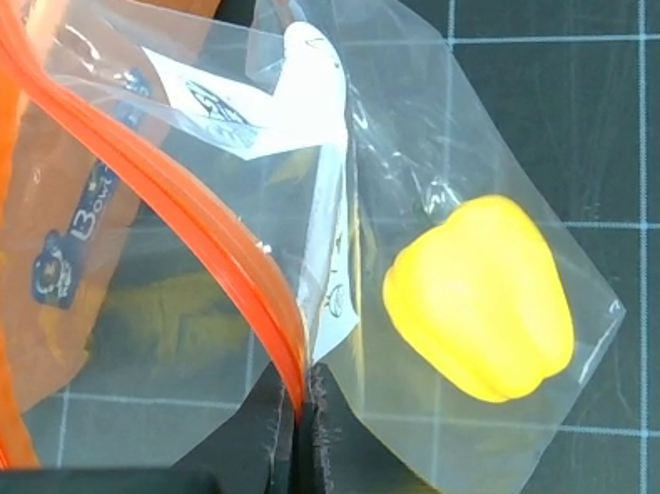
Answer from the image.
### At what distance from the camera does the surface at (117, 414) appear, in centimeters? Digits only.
36.6

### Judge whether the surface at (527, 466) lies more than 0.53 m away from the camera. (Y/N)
N.

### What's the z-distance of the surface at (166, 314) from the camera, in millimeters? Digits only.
373

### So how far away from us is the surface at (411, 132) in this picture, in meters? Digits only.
0.380

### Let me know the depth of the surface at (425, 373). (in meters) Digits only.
0.349

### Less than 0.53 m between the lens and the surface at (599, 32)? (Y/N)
Y.

